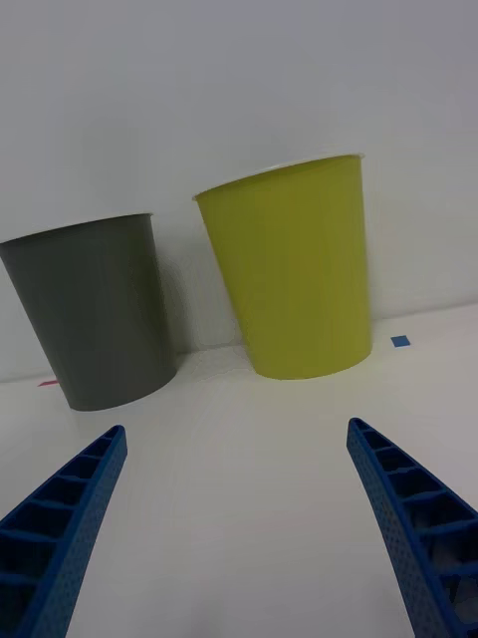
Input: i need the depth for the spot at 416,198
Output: 552 millimetres
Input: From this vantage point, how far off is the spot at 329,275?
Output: 425 millimetres
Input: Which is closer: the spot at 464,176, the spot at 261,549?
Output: The spot at 261,549
